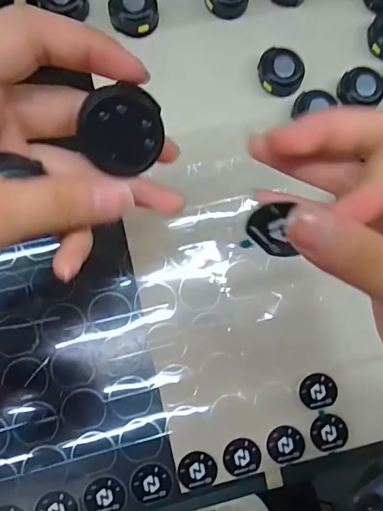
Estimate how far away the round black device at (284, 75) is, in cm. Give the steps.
Edges: (281, 47), (281, 97)
True size ≈ 3.3 cm
Size in the image = 97 - 47 = 50 px
Focal length ≈ 430 px
Depth = focal length · true size / size in the image = 430 · 3.3 / 50 = 28.4 cm
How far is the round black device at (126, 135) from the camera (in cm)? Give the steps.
Edges: (120, 81), (120, 177)
True size ≈ 3.4 cm
Size in the image = 177 - 81 = 96 px
Depth = focal length · true size / size in the image = 430 · 3.4 / 96 = 15.2 cm
